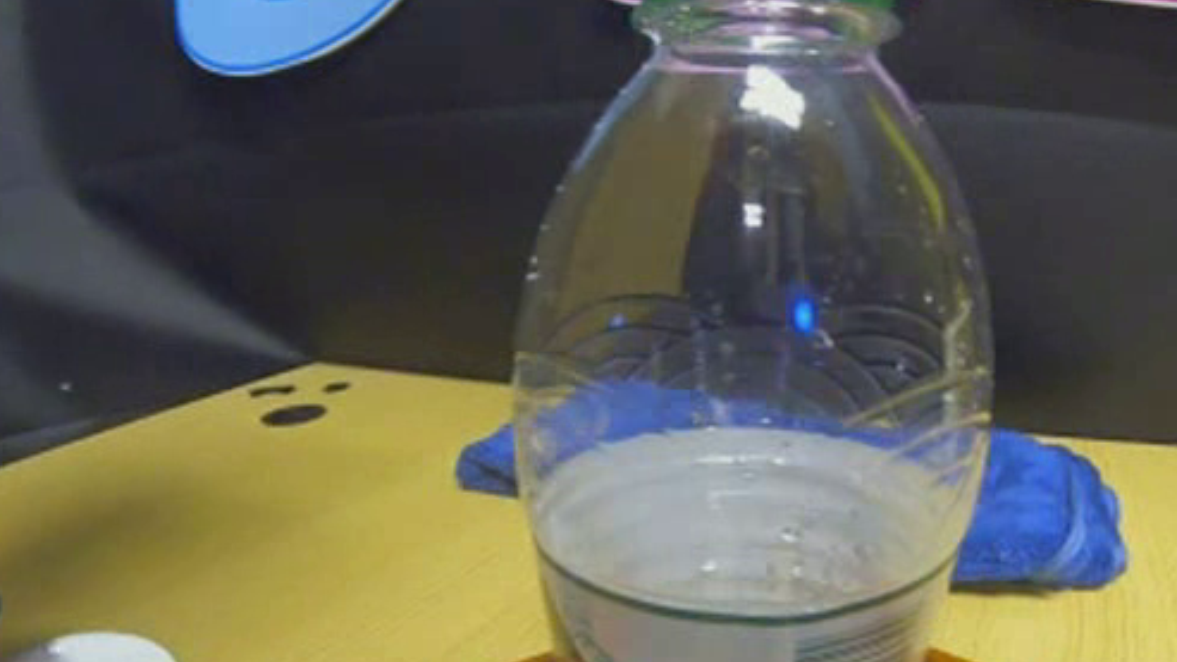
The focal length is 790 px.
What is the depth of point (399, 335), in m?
0.699
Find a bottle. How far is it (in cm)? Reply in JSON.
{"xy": [755, 319], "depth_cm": 8.5}
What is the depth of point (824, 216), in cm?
8.4
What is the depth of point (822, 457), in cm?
8.9
